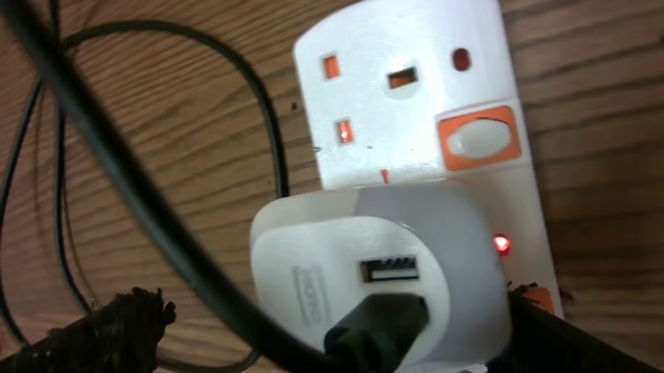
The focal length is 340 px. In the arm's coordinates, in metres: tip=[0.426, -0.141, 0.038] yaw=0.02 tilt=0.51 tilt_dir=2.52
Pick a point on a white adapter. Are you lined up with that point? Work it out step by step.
White adapter: at (349, 244)
Going straight down, the gripper lands at: (328, 308)
Offset right in the picture ≈ 0.009 m
Offset up in the picture ≈ 0.023 m
Picture right, in the arm's axes = (cos(yaw), sin(yaw)) = (cos(0.02), sin(0.02)) = (1.000, 0.020)
Picture up, in the arm's axes = (-sin(yaw), cos(yaw)) = (-0.020, 1.000)
Move = offset right × picture right + offset up × picture up = 0.009 × (1.000, 0.020) + 0.023 × (-0.020, 1.000) = (0.009, 0.023) m
New position = tip + move = (0.426, -0.141) + (0.009, 0.023) = (0.435, -0.118) m
Length of the move = √(0.009² + 0.023²) = 0.025 m
Lined up (within 0.02 m)? 0.025 ≥ 0.02, so no
